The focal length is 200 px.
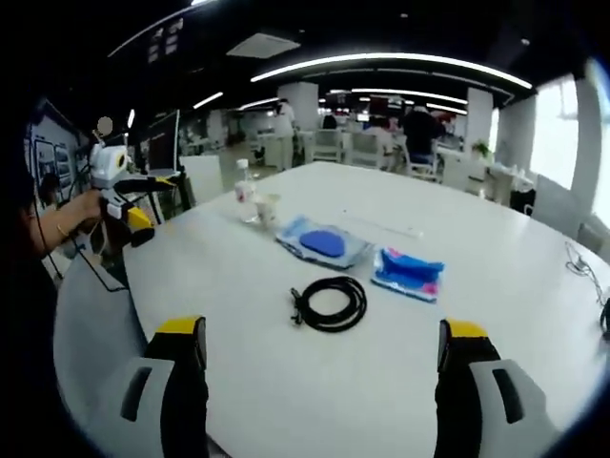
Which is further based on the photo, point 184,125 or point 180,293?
point 184,125

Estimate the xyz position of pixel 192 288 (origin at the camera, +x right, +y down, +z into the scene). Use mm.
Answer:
(-248, 112, 331)

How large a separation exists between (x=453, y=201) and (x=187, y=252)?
946 millimetres

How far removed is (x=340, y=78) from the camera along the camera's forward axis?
15.125ft

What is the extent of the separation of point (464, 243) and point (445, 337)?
0.497 m

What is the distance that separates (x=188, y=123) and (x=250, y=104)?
1.838 metres

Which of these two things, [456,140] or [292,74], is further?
[292,74]

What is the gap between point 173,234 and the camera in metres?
0.507

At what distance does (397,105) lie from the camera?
2.670 m

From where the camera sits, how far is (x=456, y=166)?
2.334 meters

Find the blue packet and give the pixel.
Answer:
(409,272)

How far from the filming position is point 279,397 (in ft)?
0.591

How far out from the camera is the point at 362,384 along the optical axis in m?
0.195

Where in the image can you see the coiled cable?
[330, 303]

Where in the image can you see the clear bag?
(321,242)

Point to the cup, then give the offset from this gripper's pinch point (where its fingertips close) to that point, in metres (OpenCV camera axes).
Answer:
[267,210], offset (-0.134, -0.108, 0.353)

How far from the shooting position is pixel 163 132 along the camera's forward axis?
56.2 centimetres

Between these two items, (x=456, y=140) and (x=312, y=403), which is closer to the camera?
(x=312, y=403)

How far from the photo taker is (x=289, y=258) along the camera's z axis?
0.419 metres

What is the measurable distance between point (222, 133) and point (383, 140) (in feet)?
14.475

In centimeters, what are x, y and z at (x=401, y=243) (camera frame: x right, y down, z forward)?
(20.2, 2.9, 45.5)
